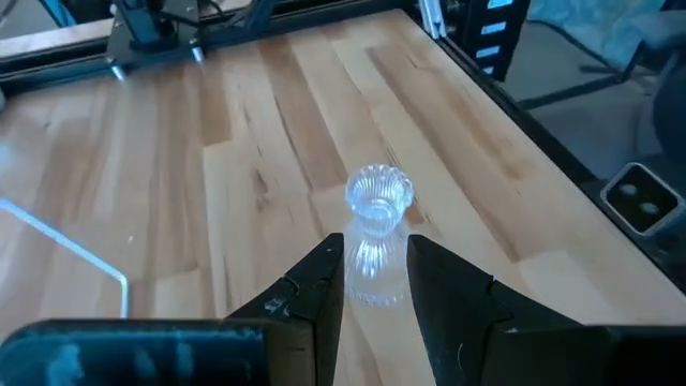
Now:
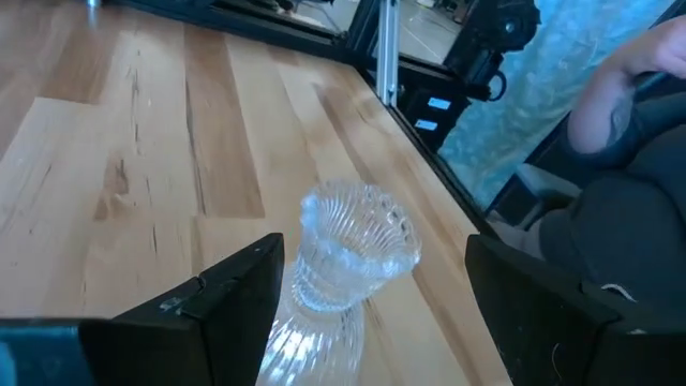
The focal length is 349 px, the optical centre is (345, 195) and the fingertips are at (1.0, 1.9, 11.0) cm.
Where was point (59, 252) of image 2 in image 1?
[249, 236]
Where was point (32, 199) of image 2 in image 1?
[226, 213]
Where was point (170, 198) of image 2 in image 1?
[291, 186]
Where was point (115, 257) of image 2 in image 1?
[275, 231]
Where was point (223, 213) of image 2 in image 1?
[324, 187]
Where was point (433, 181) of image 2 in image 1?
[485, 104]
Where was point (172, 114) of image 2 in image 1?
[273, 126]
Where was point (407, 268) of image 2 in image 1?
[409, 203]
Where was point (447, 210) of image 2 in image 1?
[498, 127]
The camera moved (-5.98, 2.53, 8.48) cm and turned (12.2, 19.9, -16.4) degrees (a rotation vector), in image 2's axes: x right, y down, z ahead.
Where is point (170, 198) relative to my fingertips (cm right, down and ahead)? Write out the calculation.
In image 1: (291, 186)
Lens distortion: small
With the camera's turn undone = (291, 186) rotated by (-12.2, -19.9, 16.4) degrees = (148, 228)
Shift in y = 228 - 198 = 30 px
Pixels from centre = 228 - 195 = 33 px
Depth = (focal length * move down - pixels from centre * move ahead) / shift = (349 * 2.53 - 33 * 8.48) / 30 = (882.97 - 279.84) / 30 = 603.13 / 30 = 20.1 cm
Right of the camera = (x - centre x) * depth / focal length = (170 - 345) * 20.1 / 349 = -10.1 cm
Down from the camera = (y - centre y) * depth / focal length = (198 - 195) * 20.1 / 349 = 0.2 cm
From the fingertips = (right, down, depth) - fingertips = (-10.1, 0.2, 20.1) - (1.0, 1.9, 11.0) = (-11.1, -1.7, 9.1) cm
Is that point where the fingertips would close? no
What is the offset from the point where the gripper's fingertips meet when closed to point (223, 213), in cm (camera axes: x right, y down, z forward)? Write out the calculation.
In image 1: (324, 187)
Lens distortion: small
With the camera's turn undone = (324, 187) rotated by (-12.2, -19.9, 16.4) degrees = (186, 239)
Shift in x = 186 - 223 = -37 px
Pixels from centre = 186 - 345 = -159 px
Depth = (focal length * move right - pixels from centre * move ahead) / shift = (349 * (-5.98) - (-159) * 8.48) / (-37) = (-2087.02 - (-1348.32)) / (-37) = -738.7 / (-37) = 20.0 cm
Right of the camera = (x - centre x) * depth / focal length = (223 - 345) * 20.0 / 349 = -7.0 cm
Down from the camera = (y - centre y) * depth / focal length = (213 - 195) * 20.0 / 349 = 1.0 cm
From the fingertips = (right, down, depth) - fingertips = (-7.0, 1.0, 20.0) - (1.0, 1.9, 11.0) = (-8.0, -0.9, 9.0) cm
Is that point where the fingertips would close? no
